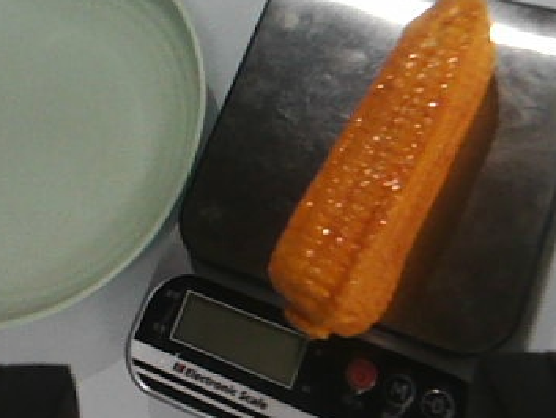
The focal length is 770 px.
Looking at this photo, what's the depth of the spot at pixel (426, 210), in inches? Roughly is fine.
About 11 in.
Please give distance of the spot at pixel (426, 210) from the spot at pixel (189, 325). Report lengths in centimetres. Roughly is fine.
About 11 cm.
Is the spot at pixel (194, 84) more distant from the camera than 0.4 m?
Nope.
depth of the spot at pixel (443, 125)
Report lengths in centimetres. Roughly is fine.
About 27 cm.
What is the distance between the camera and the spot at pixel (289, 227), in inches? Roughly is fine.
About 10 in.
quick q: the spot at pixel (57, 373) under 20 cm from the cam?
Yep.
